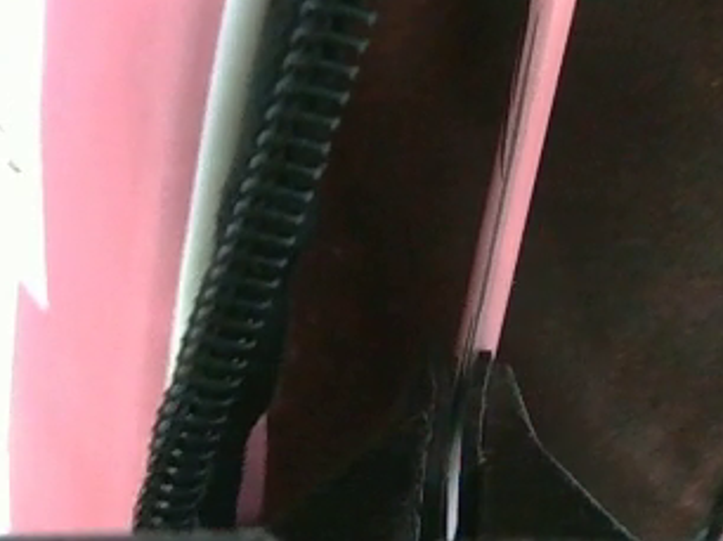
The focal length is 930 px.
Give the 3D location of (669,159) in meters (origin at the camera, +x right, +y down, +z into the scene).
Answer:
(0.069, -0.025, 0.200)

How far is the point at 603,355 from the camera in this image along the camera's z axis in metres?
0.21

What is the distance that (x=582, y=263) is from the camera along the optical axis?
0.687 ft

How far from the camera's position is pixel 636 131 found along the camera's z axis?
0.20 m

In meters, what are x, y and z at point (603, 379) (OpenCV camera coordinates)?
(0.058, 0.026, 0.216)

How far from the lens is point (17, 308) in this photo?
296 millimetres

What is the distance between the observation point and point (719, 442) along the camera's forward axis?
218 millimetres

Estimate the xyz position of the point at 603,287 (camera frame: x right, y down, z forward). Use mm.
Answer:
(56, 4, 210)

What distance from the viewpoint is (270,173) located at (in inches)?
4.34

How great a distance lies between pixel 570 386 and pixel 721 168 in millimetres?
62

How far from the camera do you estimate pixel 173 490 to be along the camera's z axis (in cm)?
12.5

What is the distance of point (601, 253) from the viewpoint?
20.8 centimetres

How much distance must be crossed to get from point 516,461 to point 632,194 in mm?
119

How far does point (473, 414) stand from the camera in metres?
0.12
